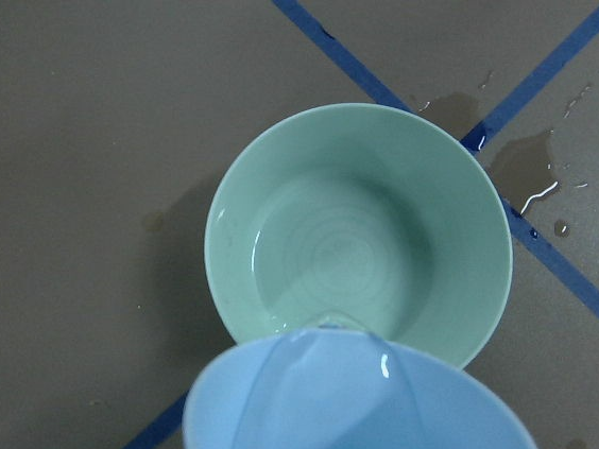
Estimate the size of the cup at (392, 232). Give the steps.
Real size ≈ 11.8 cm
Endpoints: (209, 213), (510, 245)
Apparent size = √((510 − 209)² + (245 − 213)²) = 303 px
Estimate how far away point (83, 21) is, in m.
0.259
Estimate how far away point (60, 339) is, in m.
0.229
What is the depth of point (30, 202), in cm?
24.1
